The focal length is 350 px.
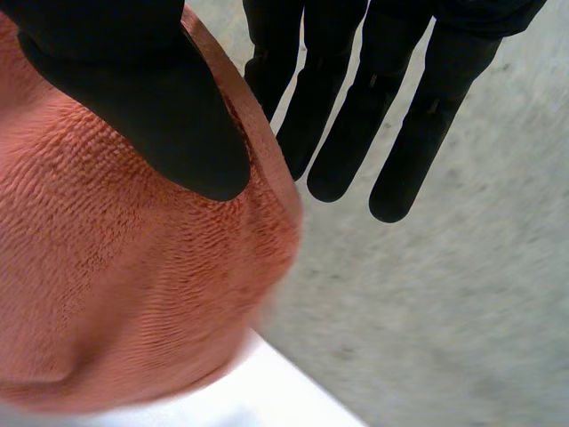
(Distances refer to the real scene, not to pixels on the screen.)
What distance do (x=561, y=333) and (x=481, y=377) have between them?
0.392 ft

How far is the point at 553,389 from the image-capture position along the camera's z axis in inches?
18.11

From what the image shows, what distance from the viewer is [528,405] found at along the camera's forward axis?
469 mm

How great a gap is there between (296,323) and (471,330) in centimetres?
27.0

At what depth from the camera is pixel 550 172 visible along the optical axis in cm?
48.2

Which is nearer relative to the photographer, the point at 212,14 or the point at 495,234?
the point at 495,234

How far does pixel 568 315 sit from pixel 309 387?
37.8 centimetres

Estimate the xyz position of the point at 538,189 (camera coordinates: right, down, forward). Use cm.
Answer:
(36.0, -2.9, 48.6)

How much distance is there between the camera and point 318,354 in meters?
0.58

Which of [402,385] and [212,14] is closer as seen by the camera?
[402,385]

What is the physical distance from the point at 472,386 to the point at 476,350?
0.165 ft

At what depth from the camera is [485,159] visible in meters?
0.52

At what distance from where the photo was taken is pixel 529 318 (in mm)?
477

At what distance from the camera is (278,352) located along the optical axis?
1.992ft

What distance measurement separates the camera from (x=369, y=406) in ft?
1.79

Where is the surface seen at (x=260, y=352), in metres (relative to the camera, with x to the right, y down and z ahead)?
(-0.035, 0.234, 0.575)
